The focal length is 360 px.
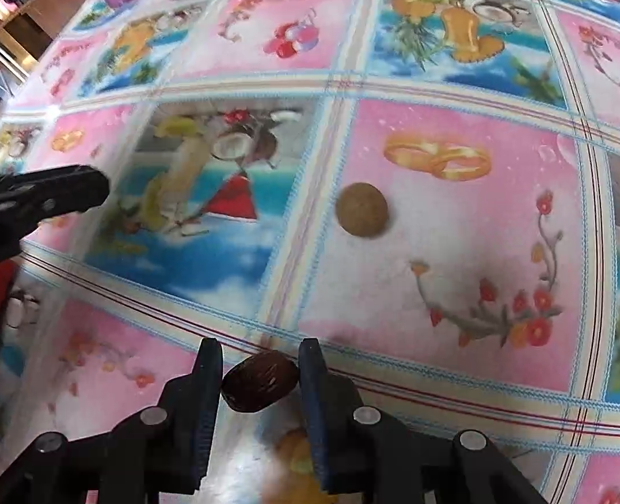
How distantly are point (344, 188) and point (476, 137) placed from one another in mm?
77

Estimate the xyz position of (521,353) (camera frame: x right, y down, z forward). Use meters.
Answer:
(0.088, 0.040, 0.122)

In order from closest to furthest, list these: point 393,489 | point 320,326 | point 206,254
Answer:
point 393,489
point 320,326
point 206,254

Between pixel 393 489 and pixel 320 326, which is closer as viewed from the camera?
pixel 393 489

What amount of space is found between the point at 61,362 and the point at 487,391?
22.3 centimetres

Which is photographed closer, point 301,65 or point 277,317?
point 277,317

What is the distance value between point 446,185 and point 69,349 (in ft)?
0.729

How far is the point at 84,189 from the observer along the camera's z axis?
14.3 cm

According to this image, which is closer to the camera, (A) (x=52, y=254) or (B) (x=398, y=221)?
(B) (x=398, y=221)

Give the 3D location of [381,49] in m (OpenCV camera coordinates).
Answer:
(0.049, -0.127, 0.195)

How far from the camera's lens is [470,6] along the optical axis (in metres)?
0.198

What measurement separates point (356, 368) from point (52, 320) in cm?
18.7

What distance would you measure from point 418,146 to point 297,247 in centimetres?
7.8

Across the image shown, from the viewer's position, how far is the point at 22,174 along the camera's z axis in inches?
5.25

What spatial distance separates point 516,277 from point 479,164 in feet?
0.186

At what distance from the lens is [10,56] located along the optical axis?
125.9cm

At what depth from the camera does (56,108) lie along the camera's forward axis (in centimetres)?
28.1

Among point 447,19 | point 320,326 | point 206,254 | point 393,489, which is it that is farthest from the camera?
point 447,19

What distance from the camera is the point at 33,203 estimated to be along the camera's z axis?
0.363 ft

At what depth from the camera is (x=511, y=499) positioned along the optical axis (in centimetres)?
5.0

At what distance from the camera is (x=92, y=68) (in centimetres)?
29.0

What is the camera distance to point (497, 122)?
0.524 feet

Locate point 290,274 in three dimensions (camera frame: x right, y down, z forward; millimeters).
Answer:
(-9, 10, 157)
